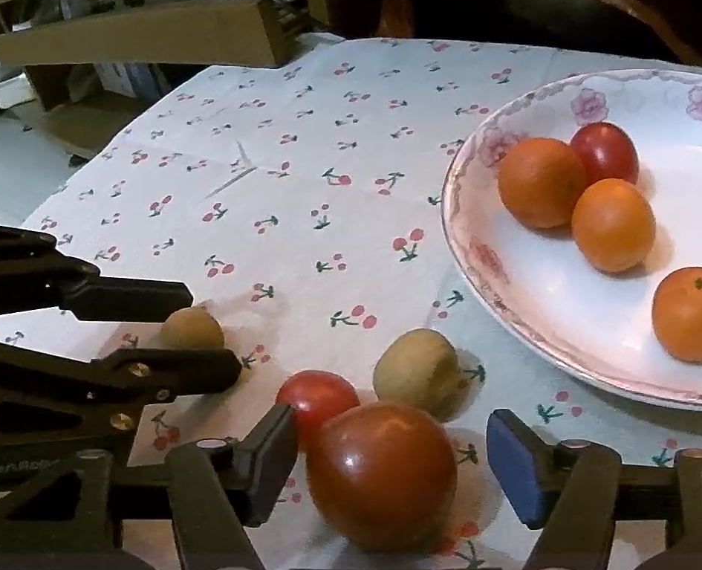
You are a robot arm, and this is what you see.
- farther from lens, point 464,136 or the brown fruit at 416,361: point 464,136
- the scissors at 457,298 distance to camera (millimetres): Not in view
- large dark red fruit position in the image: 385,478
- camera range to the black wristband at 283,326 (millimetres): Black wristband not visible
